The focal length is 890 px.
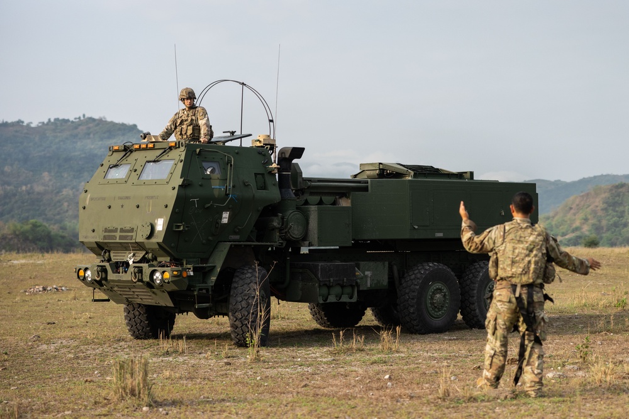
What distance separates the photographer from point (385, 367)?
34.1 ft

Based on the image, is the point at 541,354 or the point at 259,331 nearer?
the point at 541,354

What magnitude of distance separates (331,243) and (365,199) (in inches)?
41.3

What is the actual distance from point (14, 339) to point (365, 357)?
5757 mm

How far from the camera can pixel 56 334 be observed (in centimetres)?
1427

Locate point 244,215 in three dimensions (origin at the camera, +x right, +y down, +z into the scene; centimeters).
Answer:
(-99, 8, 1263)

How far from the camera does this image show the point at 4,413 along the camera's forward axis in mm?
8031

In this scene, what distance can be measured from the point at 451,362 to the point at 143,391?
13.1 feet

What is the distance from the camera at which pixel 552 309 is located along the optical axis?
55.9 feet

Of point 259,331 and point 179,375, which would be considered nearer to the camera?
point 179,375

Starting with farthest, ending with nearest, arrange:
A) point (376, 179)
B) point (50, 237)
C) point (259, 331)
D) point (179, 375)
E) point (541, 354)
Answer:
point (50, 237)
point (376, 179)
point (259, 331)
point (179, 375)
point (541, 354)

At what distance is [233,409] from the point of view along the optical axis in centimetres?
812

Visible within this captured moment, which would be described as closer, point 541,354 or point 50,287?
point 541,354

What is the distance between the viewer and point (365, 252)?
47.4 feet

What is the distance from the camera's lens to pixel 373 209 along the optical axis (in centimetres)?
1394

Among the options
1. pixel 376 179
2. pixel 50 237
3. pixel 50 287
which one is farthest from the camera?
pixel 50 237

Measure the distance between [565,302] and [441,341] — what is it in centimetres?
621

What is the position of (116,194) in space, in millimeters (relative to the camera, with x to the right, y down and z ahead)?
(-2822, -215, 12617)

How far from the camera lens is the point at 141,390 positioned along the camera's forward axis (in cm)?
841

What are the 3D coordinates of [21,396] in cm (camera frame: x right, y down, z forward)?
(-299, 191, 907)

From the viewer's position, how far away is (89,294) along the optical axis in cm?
2219

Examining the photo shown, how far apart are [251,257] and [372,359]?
275 cm

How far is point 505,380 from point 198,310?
203 inches
